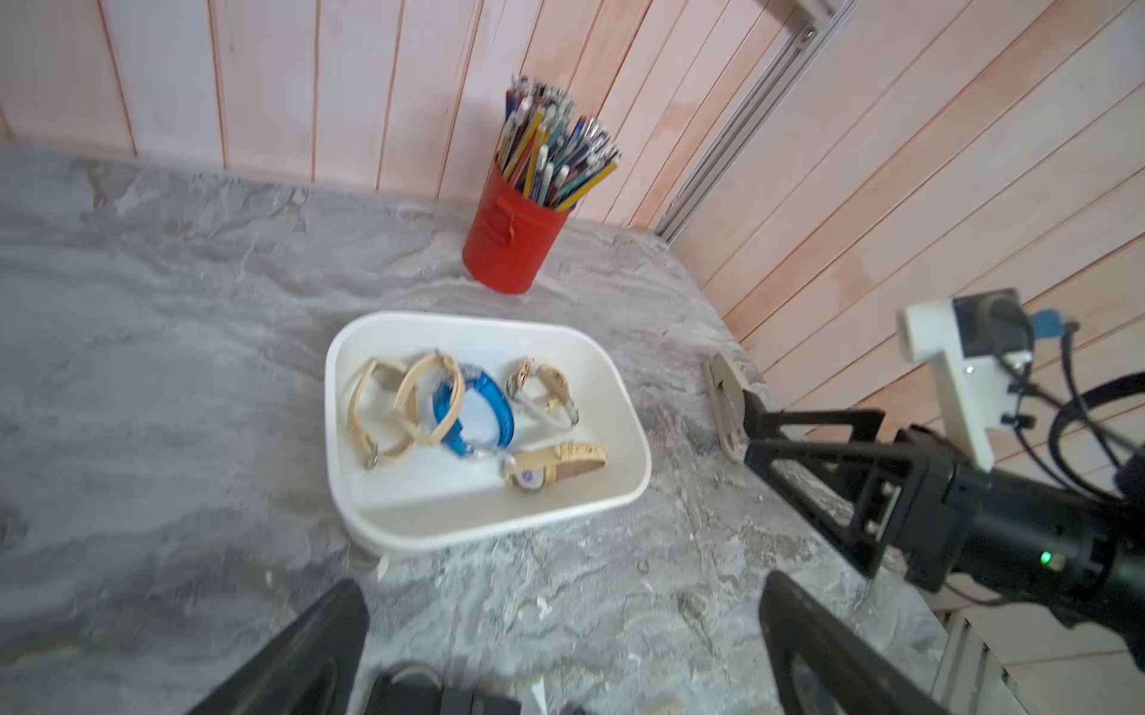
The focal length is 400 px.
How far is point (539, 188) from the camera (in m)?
0.37
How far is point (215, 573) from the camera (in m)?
0.23
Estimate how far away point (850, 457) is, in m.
0.22
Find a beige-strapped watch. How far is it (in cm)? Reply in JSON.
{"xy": [534, 468], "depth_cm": 34.7}
